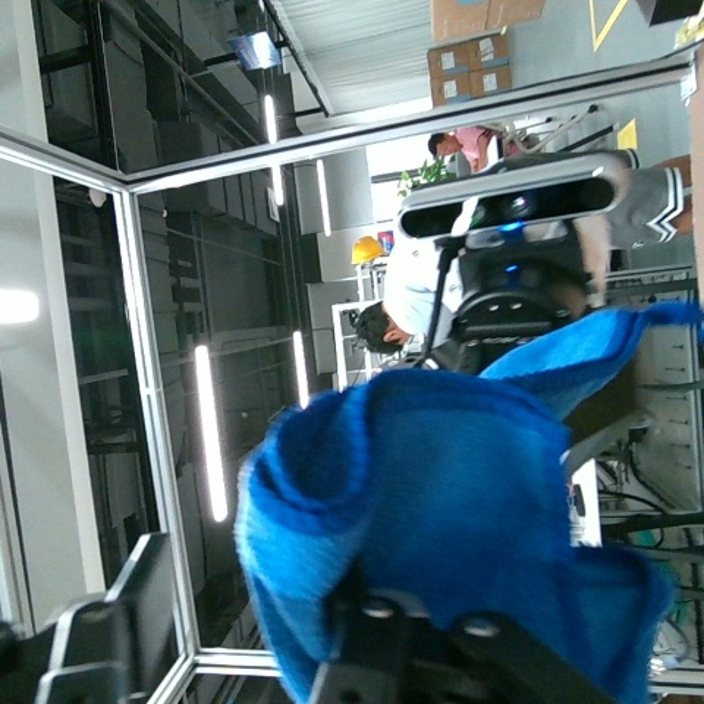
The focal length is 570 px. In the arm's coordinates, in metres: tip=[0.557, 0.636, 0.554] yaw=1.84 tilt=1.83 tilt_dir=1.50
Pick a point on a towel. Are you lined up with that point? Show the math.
Towel: pixel (423, 477)
Where the gripper would land, going straight down: (605, 567)
Offset right in the image: about -0.023 m
Offset up in the image: about -0.023 m, after correcting for the viewing angle (in raw pixels, the point is above the landing spot)
Image right, in the arm's axes = (cos(yaw), sin(yaw)) = (cos(1.84), sin(1.84)) = (-0.266, 0.964)
Image up, in the arm's axes = (-sin(yaw), cos(yaw)) = (-0.964, -0.266)
Move = offset right * image right + offset up * image up = -0.023 * (-0.266, 0.964) + (-0.023) * (-0.964, -0.266) = (0.028, -0.016) m
Goal = tip + move = (0.557, 0.636) + (0.028, -0.016) = (0.585, 0.620) m
Distance to move = sqrt(0.028^2 + (-0.016)^2) = 0.032 m
Lined up (within 0.02 m)? 0.032 >= 0.02, so no
